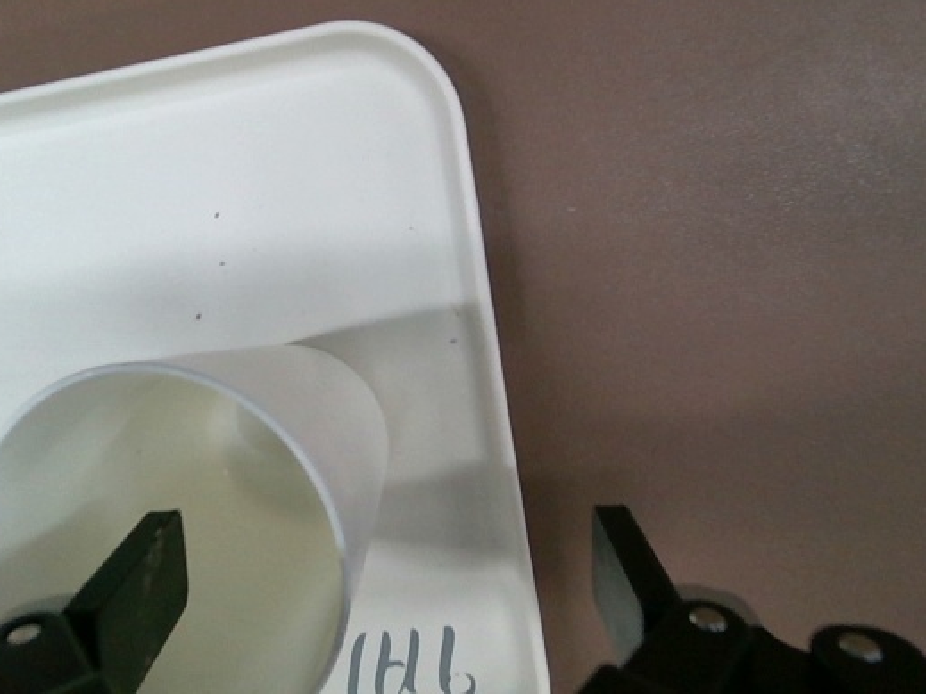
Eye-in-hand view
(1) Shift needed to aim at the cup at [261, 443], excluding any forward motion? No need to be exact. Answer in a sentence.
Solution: The in-plane displacement between the gripper axis and the cup at [261, 443] amounts to 4 cm left and 0 cm up.
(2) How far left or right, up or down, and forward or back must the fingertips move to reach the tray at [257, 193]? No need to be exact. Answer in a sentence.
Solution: The three-part move needed to put the fingertips on the tray at [257, 193] is 4 cm left, 8 cm up and 5 cm forward.
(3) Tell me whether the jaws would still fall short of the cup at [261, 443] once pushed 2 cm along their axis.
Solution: Yes.
